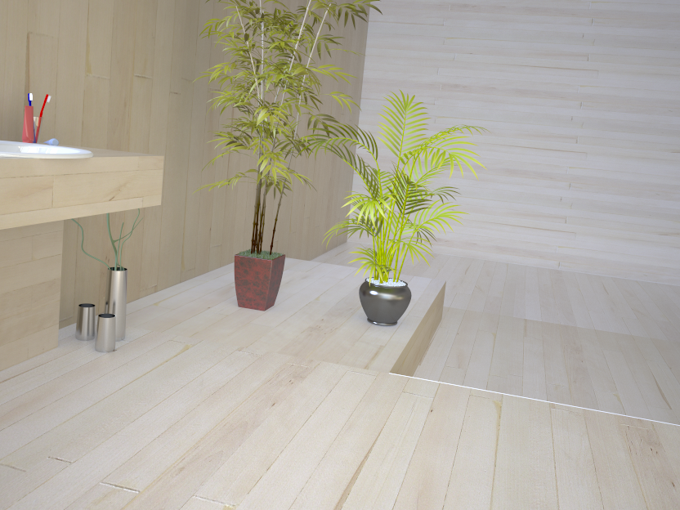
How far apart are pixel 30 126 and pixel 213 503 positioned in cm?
142

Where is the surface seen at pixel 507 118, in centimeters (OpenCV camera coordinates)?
(169, -138, 729)

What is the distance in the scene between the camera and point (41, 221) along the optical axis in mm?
1940

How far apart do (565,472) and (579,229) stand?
216 inches

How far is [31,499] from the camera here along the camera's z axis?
171cm

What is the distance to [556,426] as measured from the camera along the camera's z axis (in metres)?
2.50

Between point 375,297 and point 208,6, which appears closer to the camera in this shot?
point 375,297

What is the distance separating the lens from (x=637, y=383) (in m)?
3.93

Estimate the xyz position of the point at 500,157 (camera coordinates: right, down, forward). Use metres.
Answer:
(1.63, -1.00, 7.36)

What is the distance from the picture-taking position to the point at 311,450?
2117mm

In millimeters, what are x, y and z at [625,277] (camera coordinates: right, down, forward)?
(2822, 219, 7232)

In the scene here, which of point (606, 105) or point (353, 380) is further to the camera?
point (606, 105)

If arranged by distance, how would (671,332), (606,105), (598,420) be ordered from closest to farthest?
(598,420)
(671,332)
(606,105)

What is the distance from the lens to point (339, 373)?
9.18ft

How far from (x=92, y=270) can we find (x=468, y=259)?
493 cm

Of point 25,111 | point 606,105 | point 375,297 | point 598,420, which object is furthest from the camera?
point 606,105

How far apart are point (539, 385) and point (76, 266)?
7.62ft

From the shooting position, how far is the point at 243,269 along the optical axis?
3571 mm

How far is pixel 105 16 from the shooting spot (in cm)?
298

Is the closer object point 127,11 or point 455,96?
point 127,11

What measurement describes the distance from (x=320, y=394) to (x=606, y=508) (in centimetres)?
100

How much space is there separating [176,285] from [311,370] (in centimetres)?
142

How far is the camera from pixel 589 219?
7.23 m
